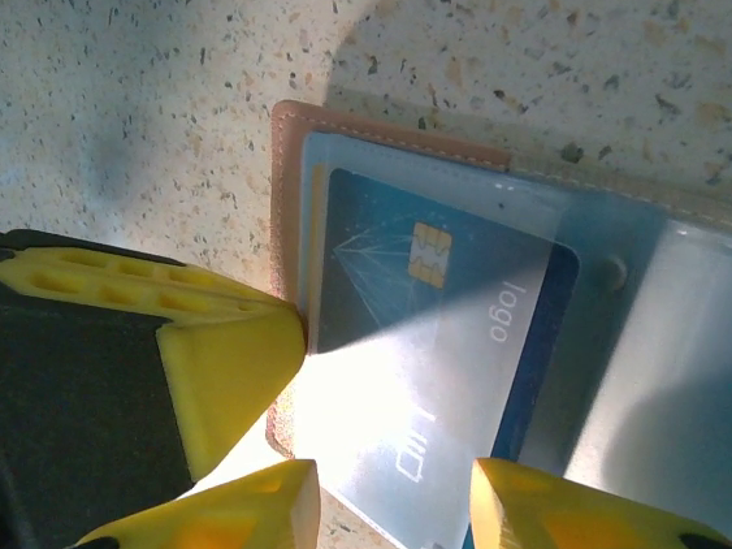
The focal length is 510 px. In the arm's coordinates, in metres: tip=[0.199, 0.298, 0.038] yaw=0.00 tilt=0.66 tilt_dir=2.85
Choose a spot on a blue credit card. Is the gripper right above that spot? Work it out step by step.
Blue credit card: at (436, 341)
Where the gripper would land: (449, 436)
Offset right in the picture ~ -0.004 m
Offset up in the picture ~ 0.021 m
Picture right, in the arm's axes = (cos(yaw), sin(yaw)) = (cos(0.00), sin(0.00)) = (1.000, 0.000)
Picture up, in the arm's axes = (-sin(yaw), cos(yaw)) = (0.000, 1.000)
Move = offset right * picture right + offset up * picture up = -0.004 * (1.000, 0.000) + 0.021 * (0.000, 1.000) = (-0.004, 0.021) m
Goal = tip + move = (0.199, 0.298) + (-0.004, 0.021) = (0.195, 0.319) m
Distance to move = sqrt((-0.004)**2 + 0.021**2) = 0.021 m
Lined up (within 0.02 m)? 0.021 >= 0.02, so no
